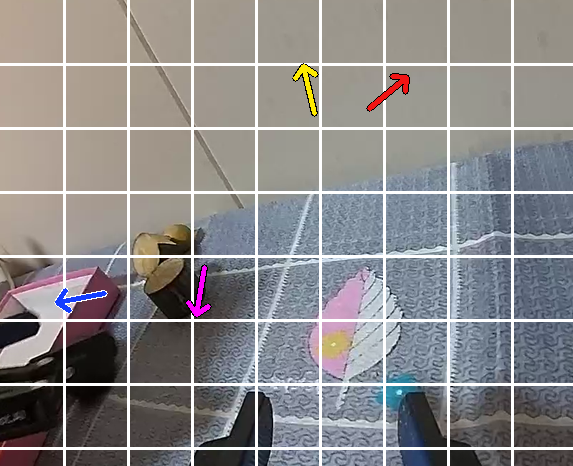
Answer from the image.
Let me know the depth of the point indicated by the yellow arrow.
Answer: 284 mm
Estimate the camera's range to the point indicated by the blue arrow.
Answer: 395 mm
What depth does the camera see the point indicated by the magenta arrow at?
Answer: 285 mm
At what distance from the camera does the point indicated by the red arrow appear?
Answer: 268 mm
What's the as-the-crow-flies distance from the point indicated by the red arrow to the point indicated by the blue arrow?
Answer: 369 mm
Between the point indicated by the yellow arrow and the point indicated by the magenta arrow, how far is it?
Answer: 179 mm
